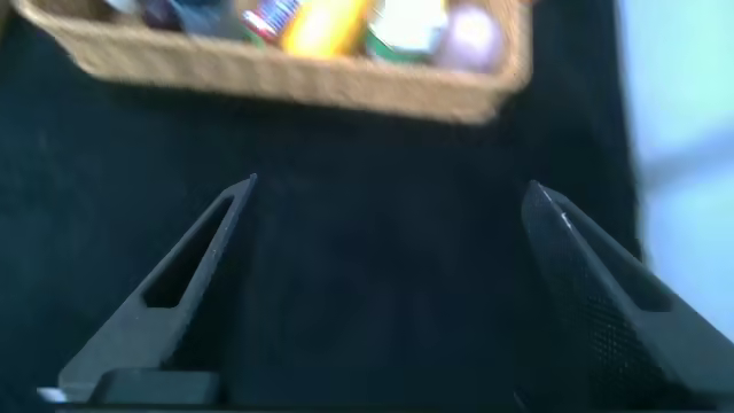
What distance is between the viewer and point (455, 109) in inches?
13.73

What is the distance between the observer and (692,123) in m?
0.337

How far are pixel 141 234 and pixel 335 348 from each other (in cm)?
18.8

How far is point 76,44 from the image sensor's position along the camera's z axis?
0.956ft

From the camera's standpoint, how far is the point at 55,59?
1.114 feet

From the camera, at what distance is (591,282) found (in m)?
0.090

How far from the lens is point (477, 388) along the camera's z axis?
308mm

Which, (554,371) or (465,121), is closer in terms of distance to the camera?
(554,371)

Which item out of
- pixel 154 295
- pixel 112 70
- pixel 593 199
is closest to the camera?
pixel 154 295

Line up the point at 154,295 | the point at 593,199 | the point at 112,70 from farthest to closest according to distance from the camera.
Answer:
the point at 593,199, the point at 112,70, the point at 154,295

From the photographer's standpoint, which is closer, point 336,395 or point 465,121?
point 336,395

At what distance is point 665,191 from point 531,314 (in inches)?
7.15

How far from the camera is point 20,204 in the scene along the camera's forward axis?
30.8 cm

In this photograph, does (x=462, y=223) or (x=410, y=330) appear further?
(x=462, y=223)

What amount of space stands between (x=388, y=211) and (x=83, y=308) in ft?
0.856

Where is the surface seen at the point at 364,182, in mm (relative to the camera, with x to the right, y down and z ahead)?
(0, -25, 338)

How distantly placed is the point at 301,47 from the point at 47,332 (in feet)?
1.003

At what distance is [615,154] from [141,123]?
1.495 ft

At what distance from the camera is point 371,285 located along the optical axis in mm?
319

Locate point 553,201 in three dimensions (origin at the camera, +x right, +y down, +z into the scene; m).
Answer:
(0.057, -0.003, 0.111)

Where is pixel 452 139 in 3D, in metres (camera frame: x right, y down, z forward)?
(0.085, -0.068, 0.357)

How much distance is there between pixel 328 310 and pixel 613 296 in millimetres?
252

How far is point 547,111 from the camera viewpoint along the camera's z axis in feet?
1.233
